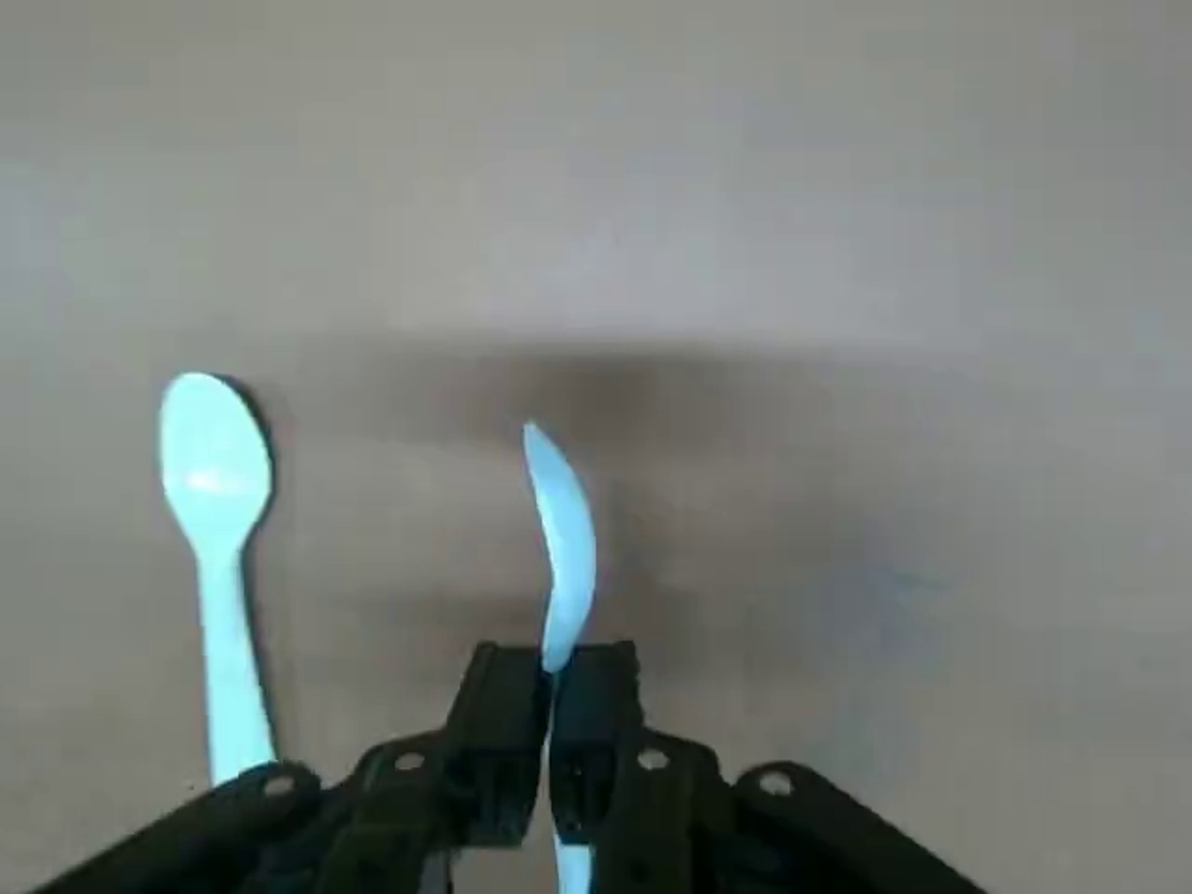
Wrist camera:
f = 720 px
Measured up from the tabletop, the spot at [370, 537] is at 0.0 centimetres.
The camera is 21.5 centimetres above the tabletop.
